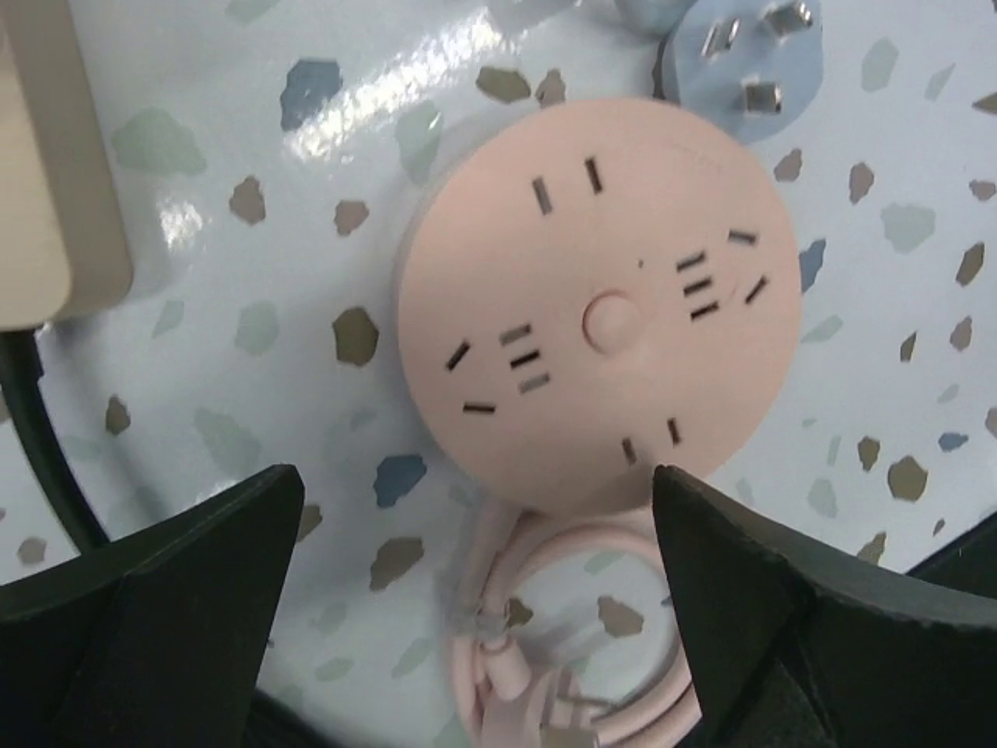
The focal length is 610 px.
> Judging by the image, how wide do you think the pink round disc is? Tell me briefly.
My estimate is 3.9in.
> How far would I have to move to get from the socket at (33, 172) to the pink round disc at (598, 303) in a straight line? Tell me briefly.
I get 4.6in.
